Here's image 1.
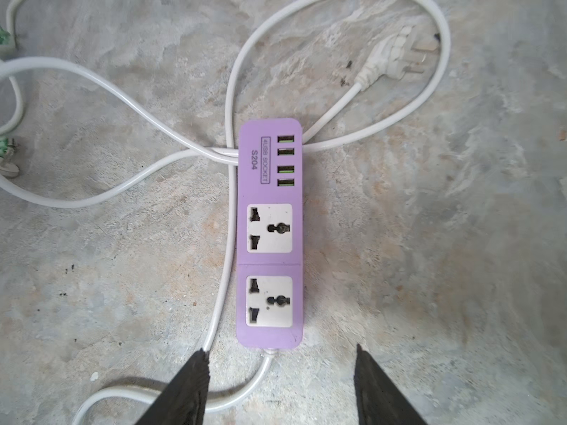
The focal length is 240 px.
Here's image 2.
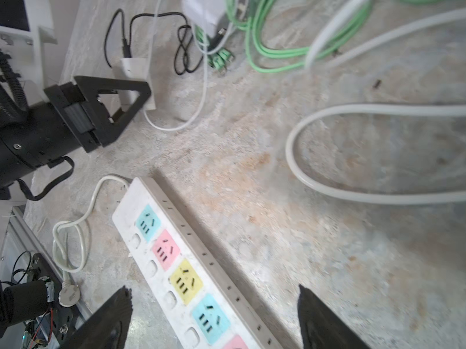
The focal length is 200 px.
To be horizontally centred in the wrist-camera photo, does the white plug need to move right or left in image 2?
Right
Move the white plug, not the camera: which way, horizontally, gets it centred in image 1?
Left
